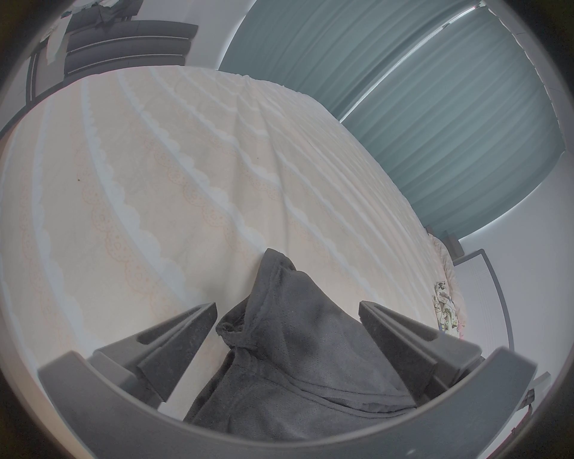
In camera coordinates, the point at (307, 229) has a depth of 7.6 in.
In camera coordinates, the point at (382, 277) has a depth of 9.9 in.
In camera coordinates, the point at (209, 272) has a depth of 4.3 in.
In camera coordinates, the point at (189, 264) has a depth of 4.1 in.
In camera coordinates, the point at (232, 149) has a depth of 7.3 in.
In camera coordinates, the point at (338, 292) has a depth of 6.9 in.
